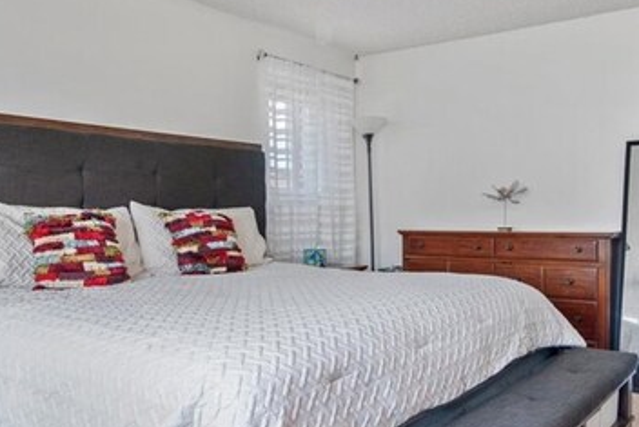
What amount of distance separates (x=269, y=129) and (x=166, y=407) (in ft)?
10.4

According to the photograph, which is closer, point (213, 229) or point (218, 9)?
point (213, 229)

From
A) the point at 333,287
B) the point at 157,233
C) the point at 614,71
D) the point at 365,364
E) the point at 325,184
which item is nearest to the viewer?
the point at 365,364

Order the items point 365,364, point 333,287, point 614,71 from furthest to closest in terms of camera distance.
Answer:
point 614,71 > point 333,287 > point 365,364

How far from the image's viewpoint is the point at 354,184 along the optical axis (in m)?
4.99

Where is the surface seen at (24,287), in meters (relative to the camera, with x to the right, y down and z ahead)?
(-1.15, 0.30, 2.51)

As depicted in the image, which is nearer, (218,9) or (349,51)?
(218,9)

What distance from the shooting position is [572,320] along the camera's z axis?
371 cm

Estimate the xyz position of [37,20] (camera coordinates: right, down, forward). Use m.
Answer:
(-1.39, -0.95, 3.22)

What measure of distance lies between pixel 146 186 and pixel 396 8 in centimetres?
192

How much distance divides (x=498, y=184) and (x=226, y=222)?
2.15m

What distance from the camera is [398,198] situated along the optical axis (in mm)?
4996

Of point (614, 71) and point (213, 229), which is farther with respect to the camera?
point (614, 71)

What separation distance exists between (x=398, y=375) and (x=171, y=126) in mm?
2593

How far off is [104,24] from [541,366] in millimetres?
2841

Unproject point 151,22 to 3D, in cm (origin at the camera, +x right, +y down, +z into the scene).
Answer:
(-96, -109, 370)

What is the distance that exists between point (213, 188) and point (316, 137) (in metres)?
1.14

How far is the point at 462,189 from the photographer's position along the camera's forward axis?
4.65 meters

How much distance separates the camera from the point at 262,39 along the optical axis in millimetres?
4336

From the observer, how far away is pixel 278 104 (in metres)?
4.40

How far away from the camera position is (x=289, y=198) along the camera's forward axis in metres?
4.43

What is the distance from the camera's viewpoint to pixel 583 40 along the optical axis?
13.4ft

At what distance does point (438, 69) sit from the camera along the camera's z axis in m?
4.76
